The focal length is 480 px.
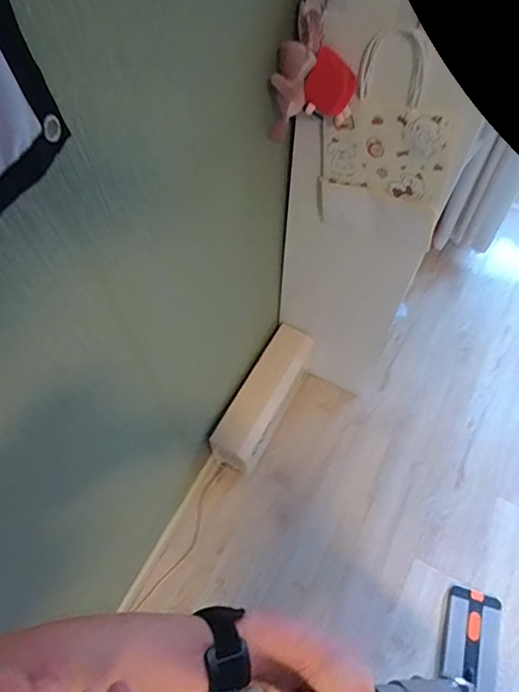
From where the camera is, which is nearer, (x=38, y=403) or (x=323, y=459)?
(x=38, y=403)

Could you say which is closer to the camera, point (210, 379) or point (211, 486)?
point (210, 379)

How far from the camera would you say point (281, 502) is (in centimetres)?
131.0

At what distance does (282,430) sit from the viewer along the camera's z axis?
1.401 meters

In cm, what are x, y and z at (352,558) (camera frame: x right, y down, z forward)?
(24.1, 54.9, 124.8)

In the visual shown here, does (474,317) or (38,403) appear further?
(474,317)

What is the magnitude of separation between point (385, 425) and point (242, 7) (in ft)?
3.724

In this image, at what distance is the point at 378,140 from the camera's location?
2.485 feet

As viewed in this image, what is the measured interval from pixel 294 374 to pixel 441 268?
773 millimetres

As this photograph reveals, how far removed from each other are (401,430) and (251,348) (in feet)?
1.773

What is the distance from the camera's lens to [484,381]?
1.508 metres

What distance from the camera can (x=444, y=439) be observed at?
55.55 inches

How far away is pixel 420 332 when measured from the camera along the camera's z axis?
1.602 m

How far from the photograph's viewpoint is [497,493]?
1.335 m

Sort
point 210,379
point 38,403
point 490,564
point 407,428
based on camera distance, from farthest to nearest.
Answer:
point 407,428, point 490,564, point 210,379, point 38,403

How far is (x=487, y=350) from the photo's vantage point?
1569 millimetres

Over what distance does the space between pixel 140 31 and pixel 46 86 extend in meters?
0.126

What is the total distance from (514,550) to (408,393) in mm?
494

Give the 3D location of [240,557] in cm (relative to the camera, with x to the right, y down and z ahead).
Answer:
(-4.8, 54.0, 123.5)

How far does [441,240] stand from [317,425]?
77.3cm

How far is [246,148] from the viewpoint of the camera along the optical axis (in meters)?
0.735

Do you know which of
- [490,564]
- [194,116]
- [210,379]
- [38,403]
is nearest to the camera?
[38,403]

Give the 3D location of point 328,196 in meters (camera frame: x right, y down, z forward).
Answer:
(0.127, -0.277, 0.894)
